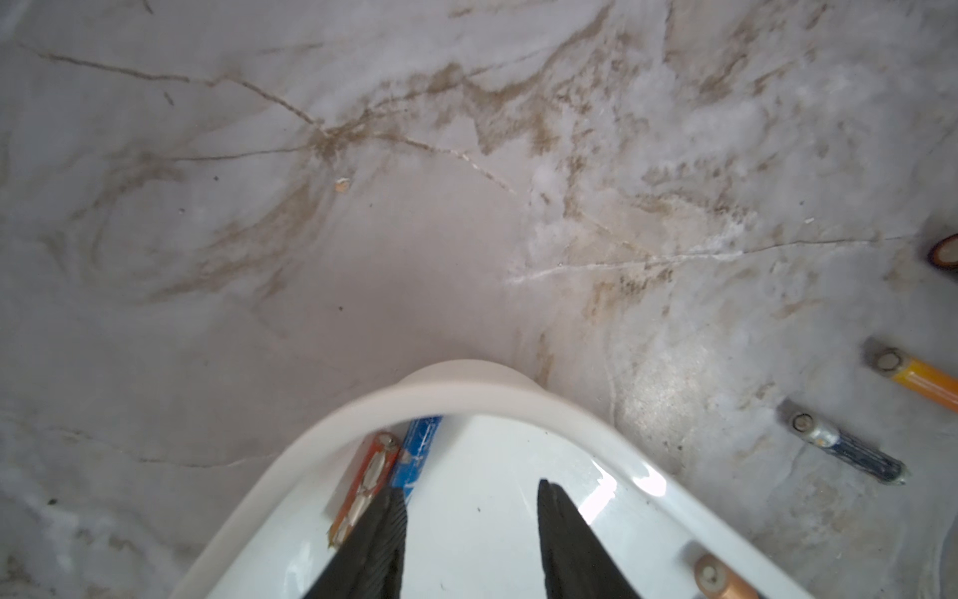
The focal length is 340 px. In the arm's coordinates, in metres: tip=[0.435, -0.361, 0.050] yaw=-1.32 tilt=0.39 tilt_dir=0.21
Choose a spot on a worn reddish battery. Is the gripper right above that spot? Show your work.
Worn reddish battery: pixel (370, 479)
Where the gripper would land: (472, 446)
Offset right in the image ≈ -0.039 m
Offset up in the image ≈ -0.012 m
Image right, in the arm's axes = (cos(yaw), sin(yaw)) = (cos(-1.32), sin(-1.32)) = (0.248, -0.969)
Image up, in the arm's axes = (-sin(yaw), cos(yaw)) = (0.969, 0.248)
Move = offset right * image right + offset up * image up = -0.039 * (0.248, -0.969) + (-0.012) * (0.969, 0.248) = (-0.021, 0.035) m
Target = tip + move = (0.435, -0.361) + (-0.021, 0.035) = (0.414, -0.326) m
Distance to move = sqrt((-0.021)^2 + 0.035^2) = 0.041 m
Lined up (within 0.02 m)? 0.041 >= 0.02, so no
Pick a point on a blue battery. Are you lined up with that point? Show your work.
Blue battery: pixel (414, 454)
Where the gripper would land: (472, 446)
Offset right in the image ≈ -0.022 m
Offset up in the image ≈ -0.001 m
Image right, in the arm's axes = (cos(yaw), sin(yaw)) = (cos(-1.32), sin(-1.32)) = (0.248, -0.969)
Image up, in the arm's axes = (-sin(yaw), cos(yaw)) = (0.969, 0.248)
Move = offset right * image right + offset up * image up = -0.022 * (0.248, -0.969) + (-0.001) * (0.969, 0.248) = (-0.006, 0.021) m
Target = tip + move = (0.435, -0.361) + (-0.006, 0.021) = (0.429, -0.340) m
Distance to move = sqrt((-0.006)^2 + 0.021^2) = 0.022 m
Lined up (within 0.02 m)? 0.022 >= 0.02, so no
